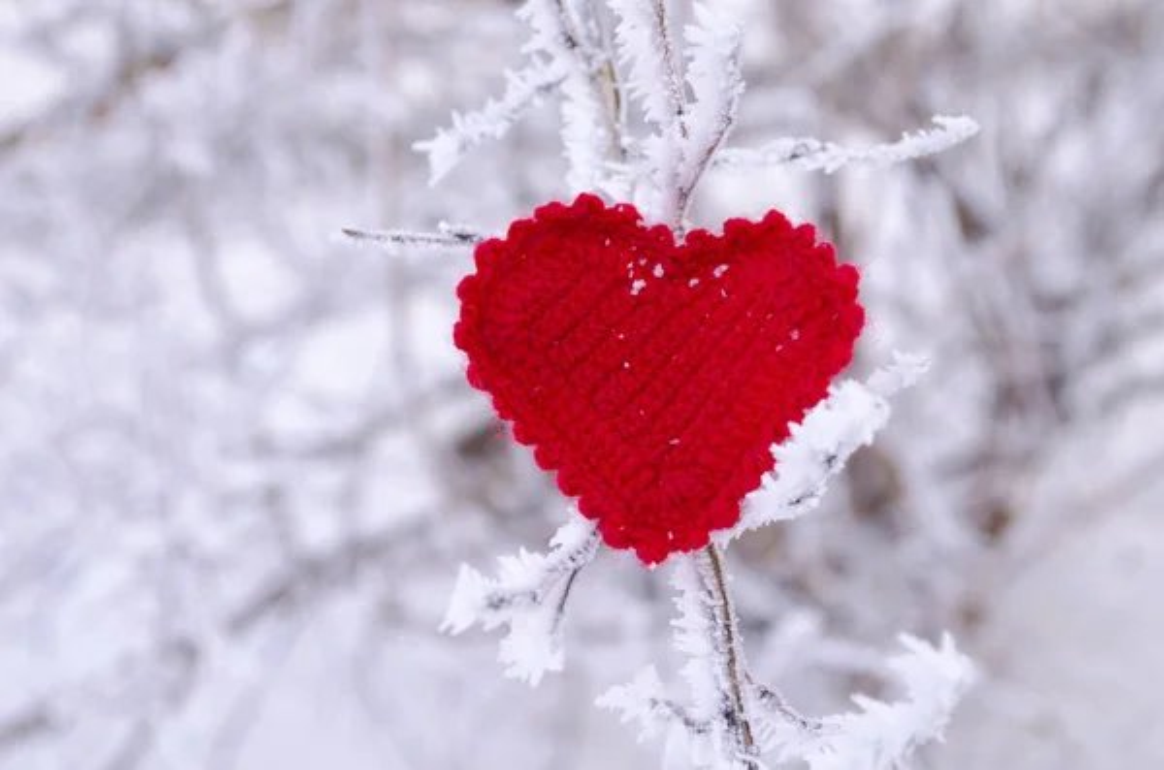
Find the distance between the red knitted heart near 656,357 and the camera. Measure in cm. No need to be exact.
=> 33 cm.
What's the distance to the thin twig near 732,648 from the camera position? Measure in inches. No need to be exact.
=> 13 in.
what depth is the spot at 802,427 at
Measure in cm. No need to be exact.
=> 32 cm.
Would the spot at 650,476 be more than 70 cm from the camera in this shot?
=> No.
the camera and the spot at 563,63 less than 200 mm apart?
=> No.
